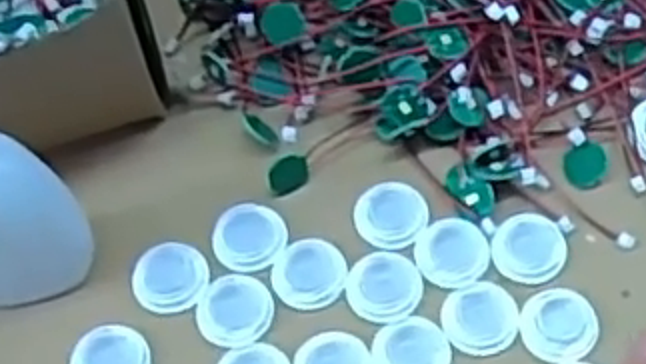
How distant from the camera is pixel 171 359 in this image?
1.097ft

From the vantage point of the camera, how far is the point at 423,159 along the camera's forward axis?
0.365 m

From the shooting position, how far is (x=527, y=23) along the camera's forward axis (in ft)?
1.199

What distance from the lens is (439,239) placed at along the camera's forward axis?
34.5cm

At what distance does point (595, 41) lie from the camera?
367 millimetres

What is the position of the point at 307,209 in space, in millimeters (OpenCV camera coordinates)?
(-5, 9, 359)

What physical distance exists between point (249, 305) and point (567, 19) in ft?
0.459

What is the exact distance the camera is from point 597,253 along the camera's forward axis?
0.342 m

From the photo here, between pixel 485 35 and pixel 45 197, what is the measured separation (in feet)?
0.482

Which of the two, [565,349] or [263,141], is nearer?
[565,349]

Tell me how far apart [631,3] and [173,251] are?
17.4 cm

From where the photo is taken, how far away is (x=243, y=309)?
13.40 inches

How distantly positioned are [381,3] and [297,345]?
0.389 ft

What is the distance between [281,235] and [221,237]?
1.9 cm

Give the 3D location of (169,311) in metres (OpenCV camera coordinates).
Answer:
(-0.046, 0.039, 0.342)

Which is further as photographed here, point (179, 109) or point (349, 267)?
point (179, 109)

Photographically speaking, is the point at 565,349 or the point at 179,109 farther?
the point at 179,109

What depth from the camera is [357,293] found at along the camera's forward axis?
34.0 centimetres

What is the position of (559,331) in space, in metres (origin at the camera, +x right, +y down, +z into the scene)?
(0.069, 0.044, 0.327)

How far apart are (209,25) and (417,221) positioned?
10.7cm

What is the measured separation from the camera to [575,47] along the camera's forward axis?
0.366 meters
